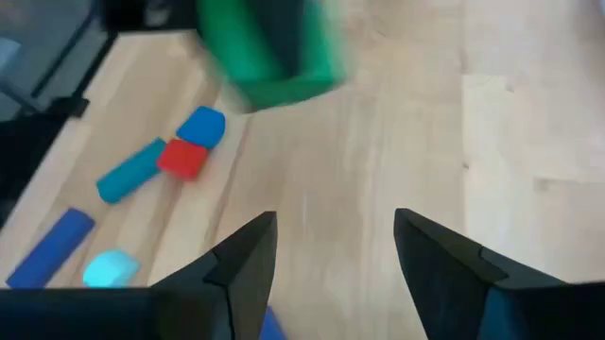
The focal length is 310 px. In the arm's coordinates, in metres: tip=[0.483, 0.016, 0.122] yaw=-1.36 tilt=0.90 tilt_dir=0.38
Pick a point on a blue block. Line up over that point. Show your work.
Blue block: at (41, 264)
Spot straight below the gripper: (355, 284)
Gap right in the picture ≈ -0.258 m
Gap up in the picture ≈ 0.021 m
Picture right, in the arm's axes = (cos(yaw), sin(yaw)) = (cos(-1.36), sin(-1.36)) = (0.209, -0.978)
Picture up, in the arm's axes = (-sin(yaw), cos(yaw)) = (0.978, 0.209)
Move = gap right * picture right + gap up * picture up = -0.258 * (0.209, -0.978) + 0.021 * (0.978, 0.209) = (-0.033, 0.257) m
Target = tip + move = (0.483, 0.016) + (-0.033, 0.257) = (0.450, 0.273) m
Distance to move = sqrt((-0.033)^2 + 0.257^2) = 0.259 m
Lined up already (within 0.02 m)? 0.259 >= 0.02, so no
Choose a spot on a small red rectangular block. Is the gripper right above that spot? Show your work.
Small red rectangular block: at (181, 161)
Spot straight below the gripper: (355, 284)
Gap right in the picture ≈ -0.140 m
Gap up in the picture ≈ 0.102 m
Picture right, in the arm's axes = (cos(yaw), sin(yaw)) = (cos(-1.36), sin(-1.36)) = (0.209, -0.978)
Picture up, in the arm's axes = (-sin(yaw), cos(yaw)) = (0.978, 0.209)
Move = gap right * picture right + gap up * picture up = -0.140 * (0.209, -0.978) + 0.102 * (0.978, 0.209) = (0.070, 0.158) m
Target = tip + move = (0.483, 0.016) + (0.070, 0.158) = (0.553, 0.174) m
Distance to move = sqrt(0.070^2 + 0.158^2) = 0.173 m
Lined up (within 0.02 m)? 0.173 >= 0.02, so no
